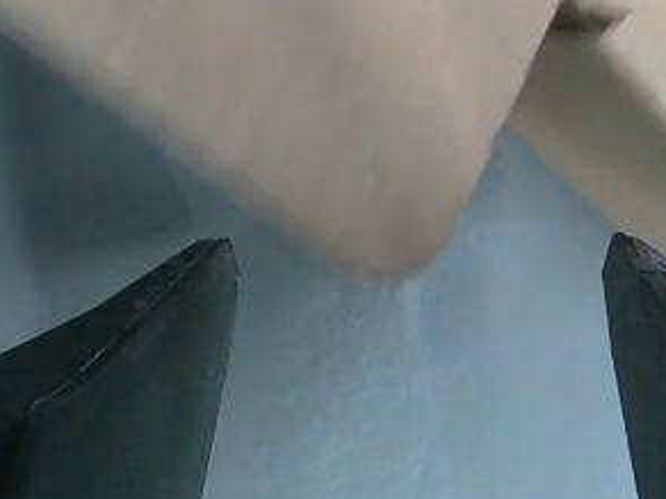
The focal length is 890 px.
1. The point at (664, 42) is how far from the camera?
188 millimeters.
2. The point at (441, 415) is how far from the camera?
190 millimeters.
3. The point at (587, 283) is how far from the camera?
198 millimeters.
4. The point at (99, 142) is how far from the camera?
150 millimeters.
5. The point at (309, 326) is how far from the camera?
173 millimeters.
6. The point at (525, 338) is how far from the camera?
194 millimeters.
